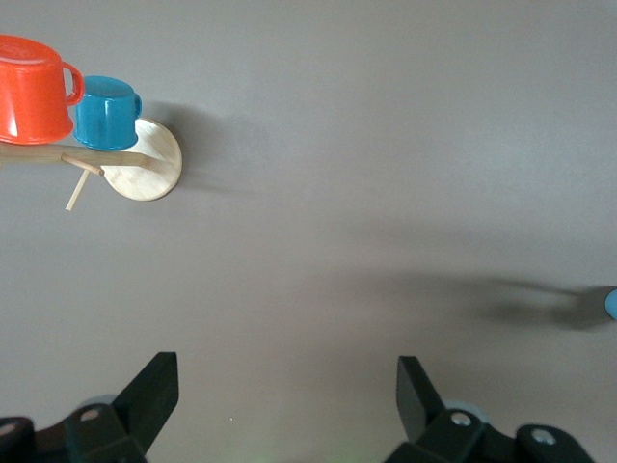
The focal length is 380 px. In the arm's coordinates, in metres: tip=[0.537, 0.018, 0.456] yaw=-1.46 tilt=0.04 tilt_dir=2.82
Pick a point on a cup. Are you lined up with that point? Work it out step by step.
Cup: at (35, 103)
Going straight down, the gripper lands at: (310, 238)
Gap right in the image: about -0.233 m
Gap up in the image: about 0.161 m
Image right, in the arm's axes = (cos(yaw), sin(yaw)) = (cos(-1.46), sin(-1.46)) = (0.111, -0.994)
Image up, in the arm's axes = (-sin(yaw), cos(yaw)) = (0.994, 0.111)
Move = gap right * image right + gap up * image up = -0.233 * (0.111, -0.994) + 0.161 * (0.994, 0.111) = (0.134, 0.249) m
Goal = tip + move = (0.537, 0.018) + (0.134, 0.249) = (0.671, 0.267) m
Distance to move = sqrt(0.134^2 + 0.249^2) = 0.283 m
Lined up (within 0.02 m)? 0.283 >= 0.02, so no
